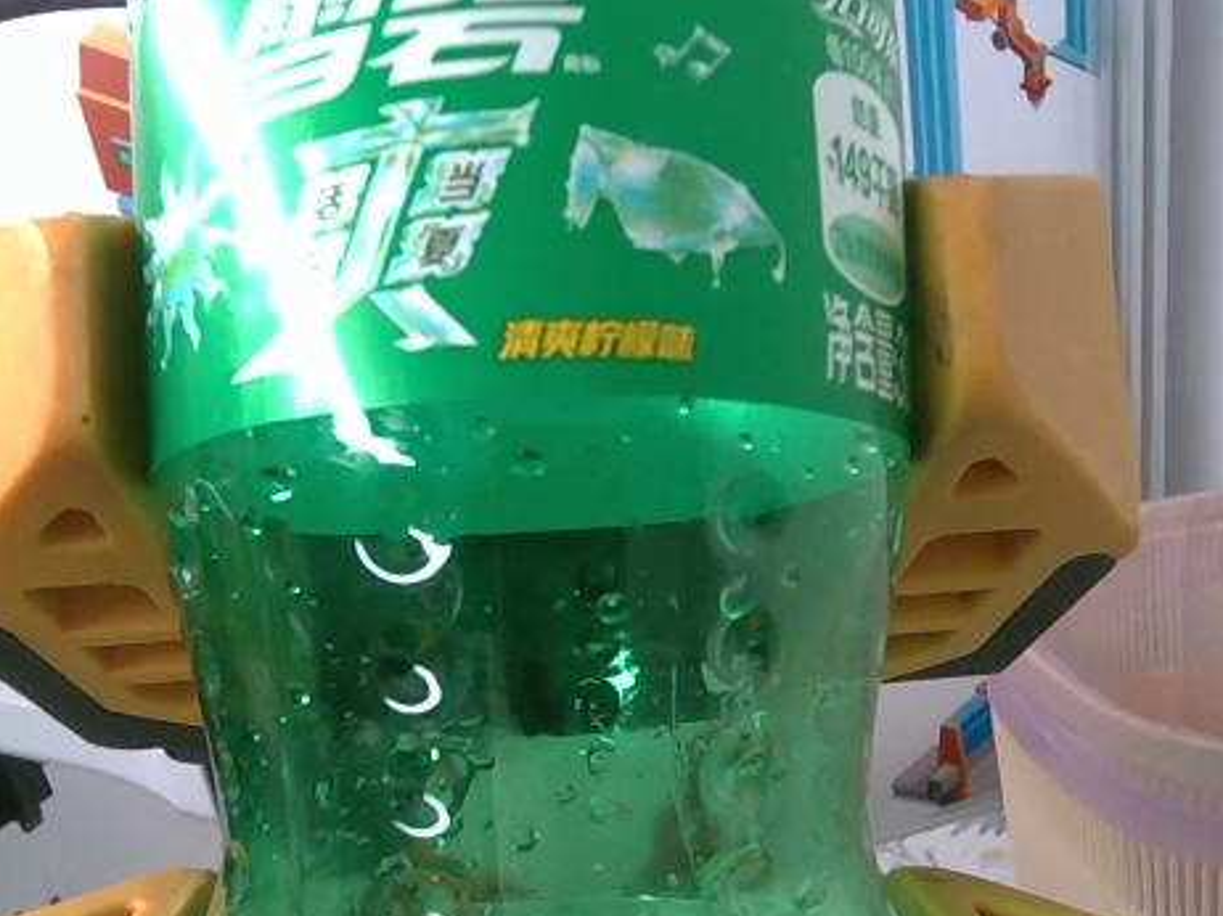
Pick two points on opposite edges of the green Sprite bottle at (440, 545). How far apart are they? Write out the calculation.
Actual size ≈ 5.0 cm
Opposite edges: (169, 547), (895, 543)
Apparent size = √((895 - 169)² + (547 - 543)²) = 726 px
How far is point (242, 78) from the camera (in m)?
0.060
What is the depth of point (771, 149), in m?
0.062
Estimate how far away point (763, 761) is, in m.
0.064
